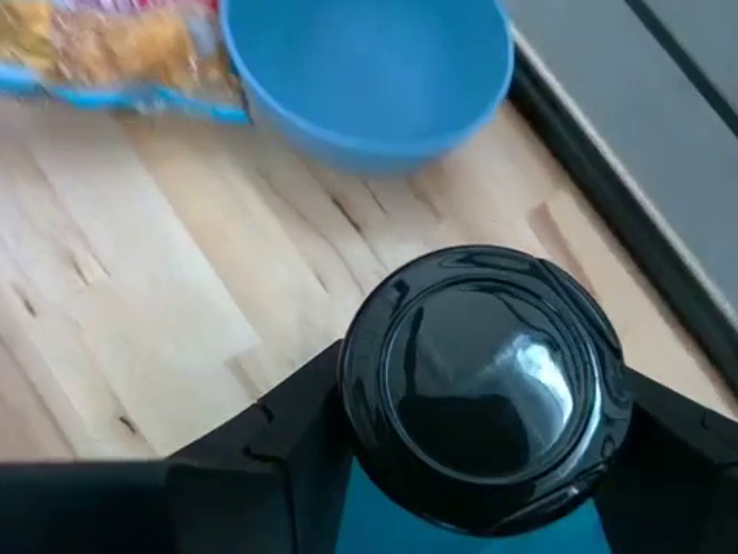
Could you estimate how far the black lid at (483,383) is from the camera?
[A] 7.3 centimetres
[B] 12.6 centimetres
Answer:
A
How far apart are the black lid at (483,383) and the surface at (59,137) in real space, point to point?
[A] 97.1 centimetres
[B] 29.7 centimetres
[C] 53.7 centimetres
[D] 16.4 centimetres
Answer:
B
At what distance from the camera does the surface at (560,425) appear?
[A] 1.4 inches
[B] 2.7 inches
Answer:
B
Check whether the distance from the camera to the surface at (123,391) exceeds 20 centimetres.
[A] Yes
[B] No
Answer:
A
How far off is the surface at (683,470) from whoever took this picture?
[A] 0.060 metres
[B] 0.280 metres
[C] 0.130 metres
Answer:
A
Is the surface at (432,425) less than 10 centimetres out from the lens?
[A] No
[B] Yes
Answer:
B
